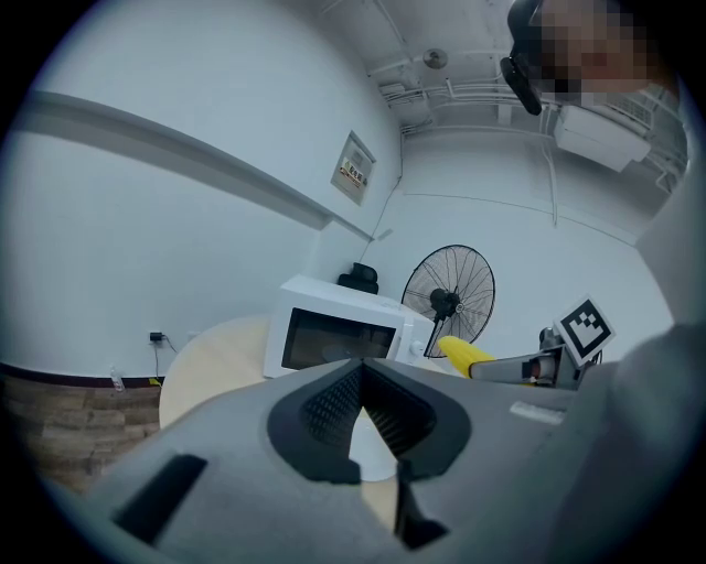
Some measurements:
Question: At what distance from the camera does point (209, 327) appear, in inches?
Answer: 34.2 inches

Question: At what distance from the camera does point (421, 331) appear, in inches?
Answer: 17.5 inches

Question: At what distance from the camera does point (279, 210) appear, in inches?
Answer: 42.9 inches

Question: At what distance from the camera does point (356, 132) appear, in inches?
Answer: 47.4 inches

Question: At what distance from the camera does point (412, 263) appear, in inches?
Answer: 65.7 inches

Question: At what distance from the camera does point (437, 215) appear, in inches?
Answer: 61.8 inches

